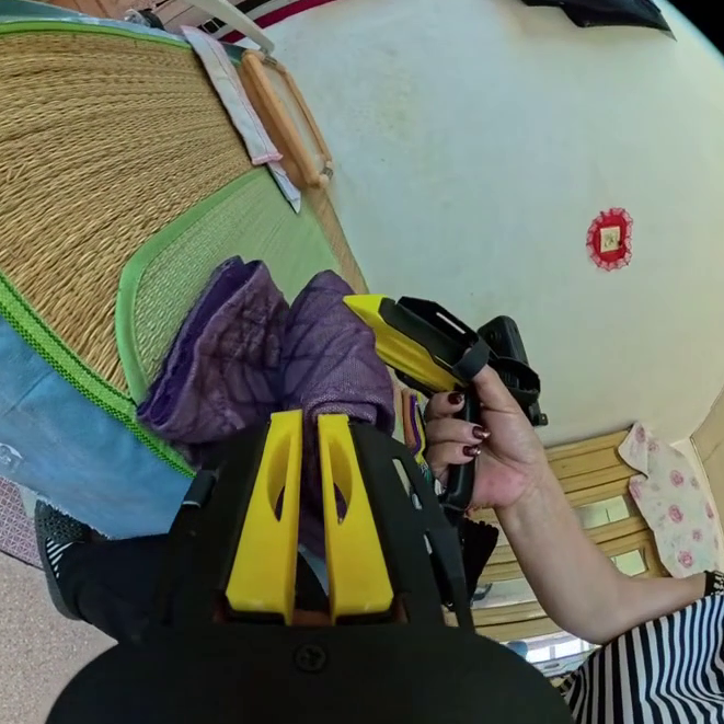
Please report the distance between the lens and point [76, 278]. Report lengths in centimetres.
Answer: Close to 20.6 cm.
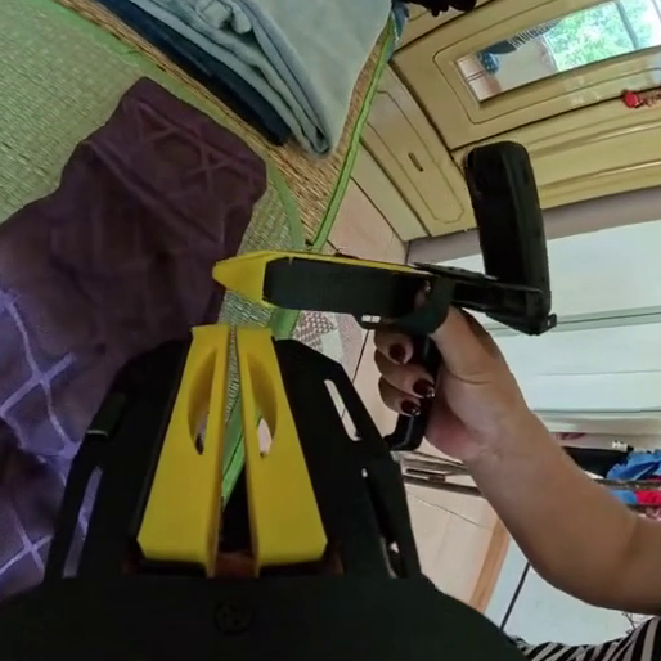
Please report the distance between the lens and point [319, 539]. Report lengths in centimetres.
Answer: Close to 6.4 cm.
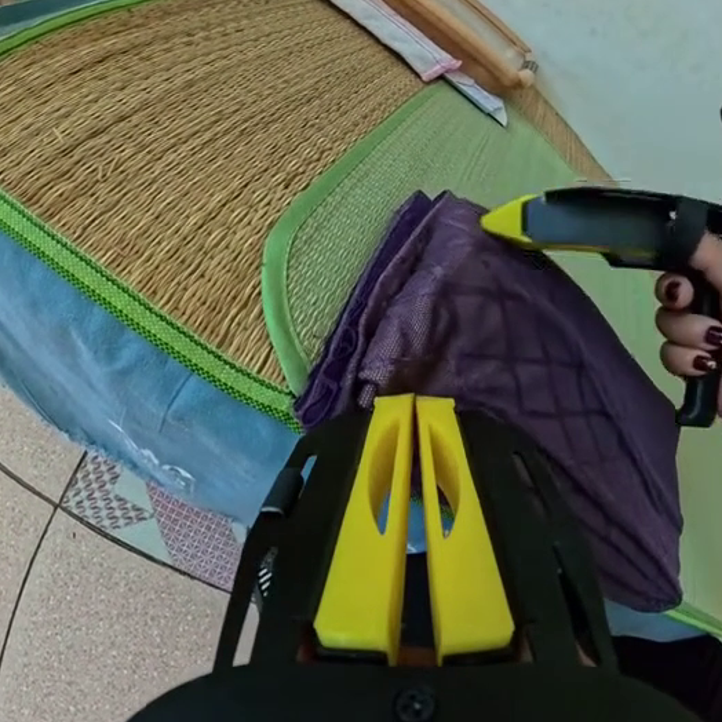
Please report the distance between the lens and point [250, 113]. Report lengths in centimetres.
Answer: Close to 41.3 cm.
